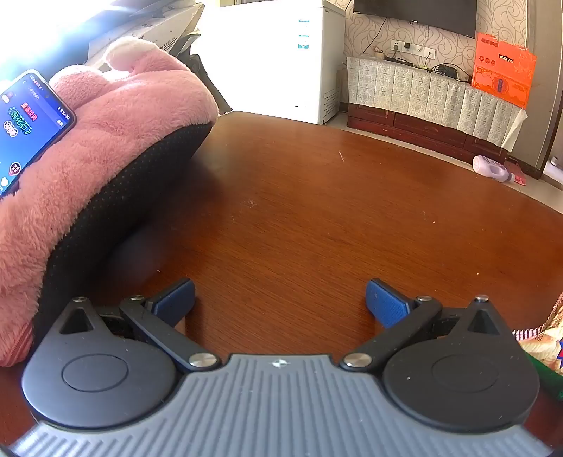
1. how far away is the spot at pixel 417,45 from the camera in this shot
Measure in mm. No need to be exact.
Roughly 1414 mm
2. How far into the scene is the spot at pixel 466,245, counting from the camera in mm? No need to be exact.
Roughly 187 mm
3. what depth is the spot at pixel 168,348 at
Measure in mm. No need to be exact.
Roughly 65 mm
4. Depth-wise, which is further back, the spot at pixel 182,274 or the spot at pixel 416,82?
The spot at pixel 416,82
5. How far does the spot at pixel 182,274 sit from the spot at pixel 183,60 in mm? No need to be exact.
Roughly 877 mm
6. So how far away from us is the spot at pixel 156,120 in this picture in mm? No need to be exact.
Roughly 160 mm
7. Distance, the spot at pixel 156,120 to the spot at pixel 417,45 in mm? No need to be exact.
Roughly 2060 mm
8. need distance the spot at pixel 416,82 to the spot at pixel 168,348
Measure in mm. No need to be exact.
Roughly 1734 mm
